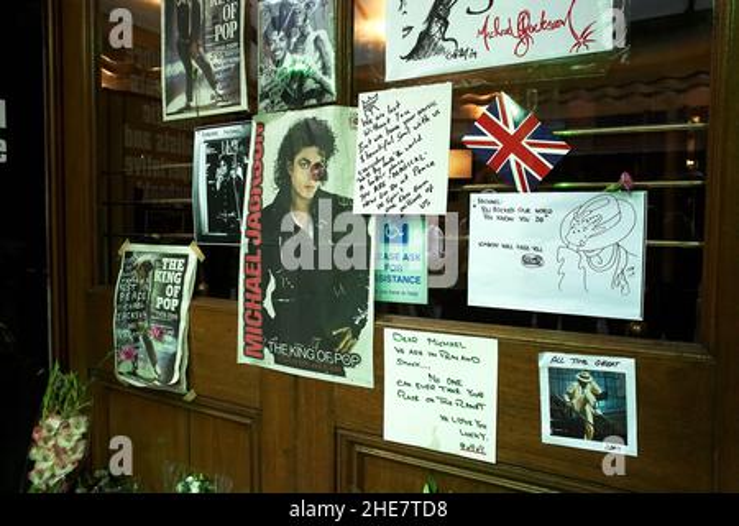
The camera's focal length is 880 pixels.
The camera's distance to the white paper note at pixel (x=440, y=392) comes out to 1.50 metres.
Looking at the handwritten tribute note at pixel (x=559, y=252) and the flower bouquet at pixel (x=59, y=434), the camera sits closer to the handwritten tribute note.
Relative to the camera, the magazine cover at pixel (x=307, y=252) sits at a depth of 1.61 metres.
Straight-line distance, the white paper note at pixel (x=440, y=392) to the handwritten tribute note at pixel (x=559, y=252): 0.32 metres.
